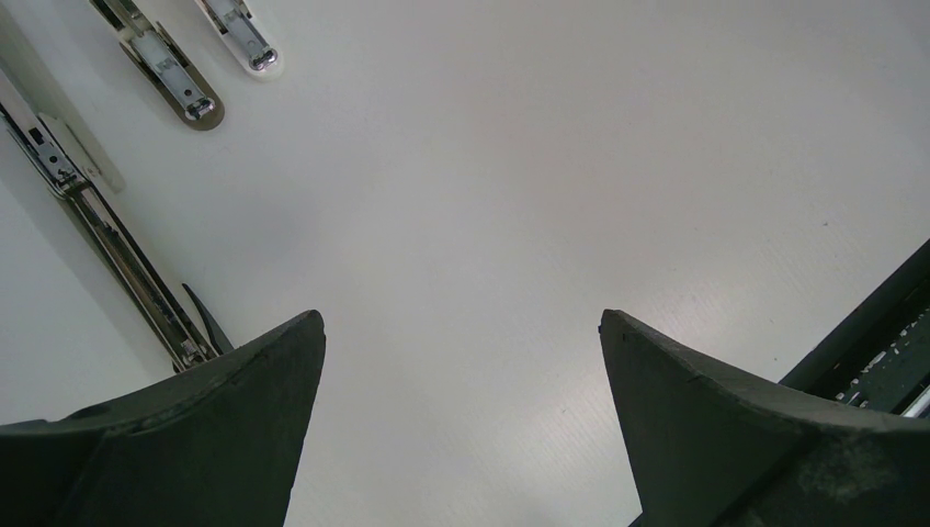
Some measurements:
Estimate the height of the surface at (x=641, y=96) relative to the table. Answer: Its height is 0 millimetres.
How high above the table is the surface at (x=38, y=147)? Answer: Its height is 26 millimetres.
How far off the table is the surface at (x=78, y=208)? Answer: Its height is 18 millimetres.
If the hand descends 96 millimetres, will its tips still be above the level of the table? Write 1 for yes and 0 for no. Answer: 1.
